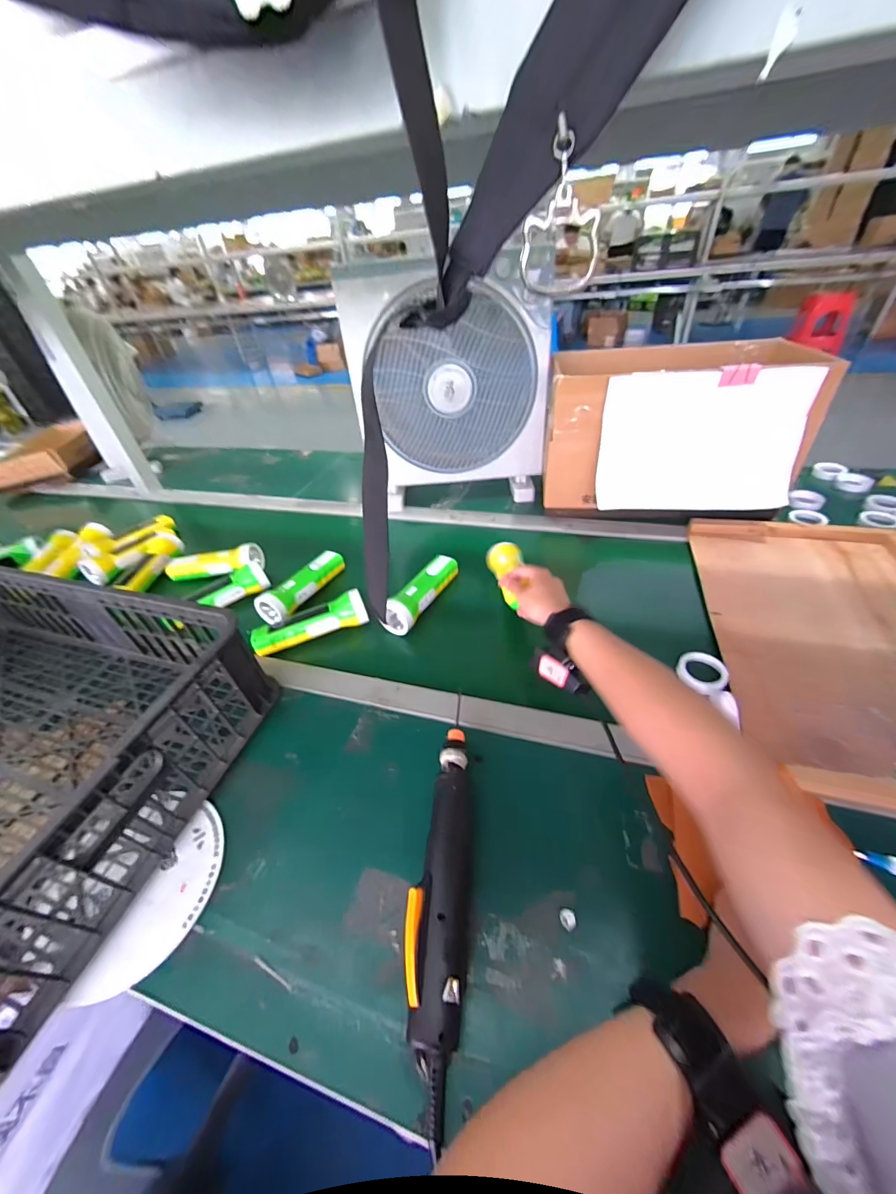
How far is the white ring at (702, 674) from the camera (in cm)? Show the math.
Edge pixels: (676, 673), (729, 673)
Physical size across the view ~ 6.7 cm
Size in the image = 729 - 676 = 53 px
Focal length ~ 410 px
Distance = focal length * physical size / size in the image = 410 * 6.7 / 53 = 51.8 cm
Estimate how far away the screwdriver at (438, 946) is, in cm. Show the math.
Edge pixels: (441, 749), (441, 1153)
Physical size across the view ~ 37.4 cm
Size in the image = 1153 - 749 = 404 px
Distance = focal length * physical size / size in the image = 410 * 37.4 / 404 = 38.0 cm
